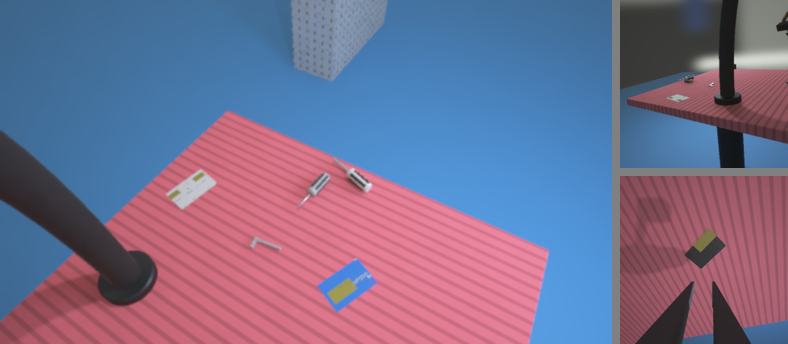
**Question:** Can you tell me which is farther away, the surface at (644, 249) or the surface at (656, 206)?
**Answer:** surface at (644, 249)

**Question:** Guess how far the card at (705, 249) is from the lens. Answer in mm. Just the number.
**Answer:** 221

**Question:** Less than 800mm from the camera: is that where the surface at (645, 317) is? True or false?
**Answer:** True

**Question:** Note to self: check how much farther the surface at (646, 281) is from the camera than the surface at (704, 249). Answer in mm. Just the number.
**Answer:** 57

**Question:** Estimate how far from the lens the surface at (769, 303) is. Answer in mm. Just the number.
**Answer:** 266

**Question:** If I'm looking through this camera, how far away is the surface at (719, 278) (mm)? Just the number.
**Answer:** 250

